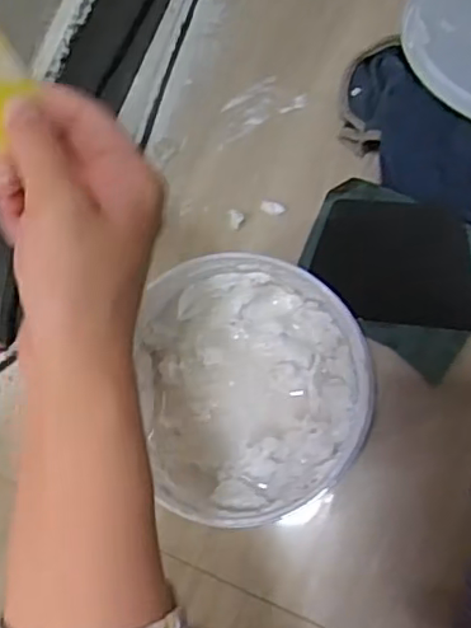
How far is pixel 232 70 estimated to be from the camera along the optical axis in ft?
1.86

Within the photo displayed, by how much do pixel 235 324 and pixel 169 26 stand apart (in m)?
0.26

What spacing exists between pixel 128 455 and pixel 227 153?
33.3cm

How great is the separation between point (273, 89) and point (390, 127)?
0.355 feet

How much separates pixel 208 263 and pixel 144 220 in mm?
153

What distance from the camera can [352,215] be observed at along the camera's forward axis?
1.623ft

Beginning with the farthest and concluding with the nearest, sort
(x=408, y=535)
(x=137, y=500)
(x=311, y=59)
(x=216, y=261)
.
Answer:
1. (x=311, y=59)
2. (x=408, y=535)
3. (x=216, y=261)
4. (x=137, y=500)

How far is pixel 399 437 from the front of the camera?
498mm

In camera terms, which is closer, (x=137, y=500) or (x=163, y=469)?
(x=137, y=500)

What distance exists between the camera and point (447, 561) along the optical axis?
48.1 centimetres

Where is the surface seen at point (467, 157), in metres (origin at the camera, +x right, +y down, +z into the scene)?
(0.148, -0.099, 0.461)

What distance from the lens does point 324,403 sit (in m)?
0.45

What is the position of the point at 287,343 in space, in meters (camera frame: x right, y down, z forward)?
(0.034, 0.020, 0.461)

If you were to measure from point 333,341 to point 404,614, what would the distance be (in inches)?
7.94

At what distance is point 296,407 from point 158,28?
326 mm

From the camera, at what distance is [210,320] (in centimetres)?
46.8

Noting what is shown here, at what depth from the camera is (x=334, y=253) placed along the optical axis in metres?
0.50

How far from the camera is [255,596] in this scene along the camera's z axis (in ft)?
1.61

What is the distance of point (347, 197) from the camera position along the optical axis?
1.614 feet

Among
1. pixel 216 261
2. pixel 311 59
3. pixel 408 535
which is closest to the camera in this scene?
pixel 216 261

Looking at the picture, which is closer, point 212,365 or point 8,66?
point 8,66

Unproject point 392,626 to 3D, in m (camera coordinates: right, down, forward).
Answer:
(0.110, 0.217, 0.480)

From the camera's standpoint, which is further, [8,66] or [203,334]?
[203,334]
